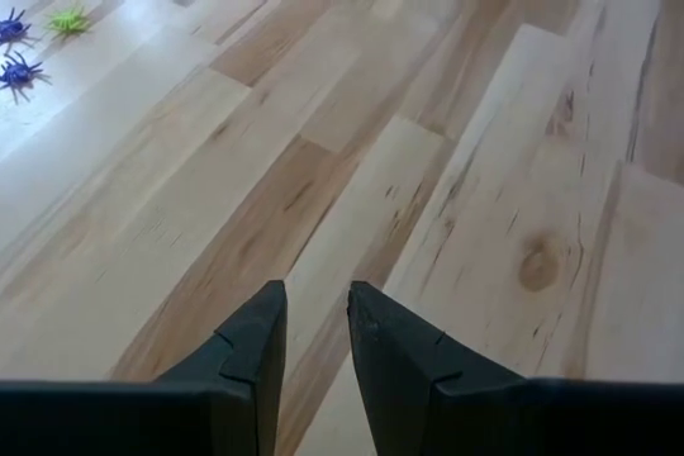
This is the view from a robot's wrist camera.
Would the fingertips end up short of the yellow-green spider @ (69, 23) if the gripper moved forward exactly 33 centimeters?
nope
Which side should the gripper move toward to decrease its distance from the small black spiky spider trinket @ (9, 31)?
left
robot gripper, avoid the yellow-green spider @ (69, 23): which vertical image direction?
down
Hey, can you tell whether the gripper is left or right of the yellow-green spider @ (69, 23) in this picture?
right
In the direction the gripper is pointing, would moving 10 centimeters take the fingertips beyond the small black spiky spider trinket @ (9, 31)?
nope
